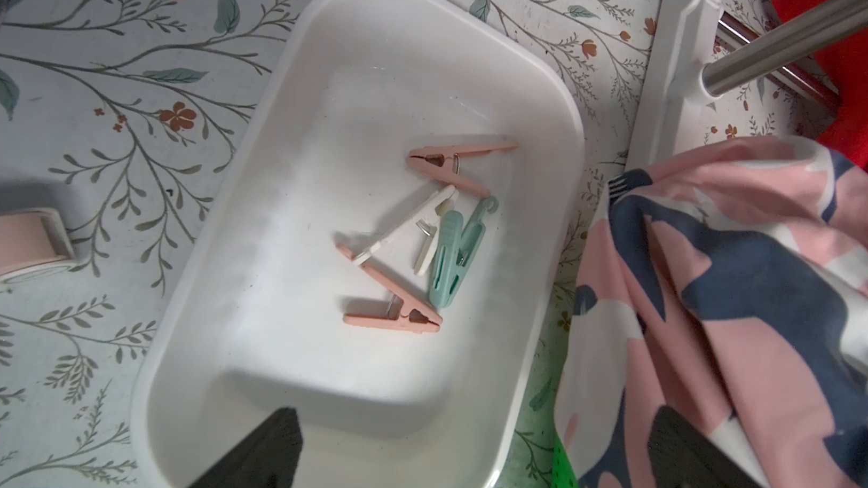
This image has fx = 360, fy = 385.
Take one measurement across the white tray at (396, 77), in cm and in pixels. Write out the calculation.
True size ≈ 16.0 cm
Edges: (213, 210), (535, 345)
Size in the image = √((535 − 213)² + (345 − 210)²) = 349 px
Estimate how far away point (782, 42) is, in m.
0.211
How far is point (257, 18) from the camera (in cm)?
21.6
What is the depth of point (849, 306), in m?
0.113
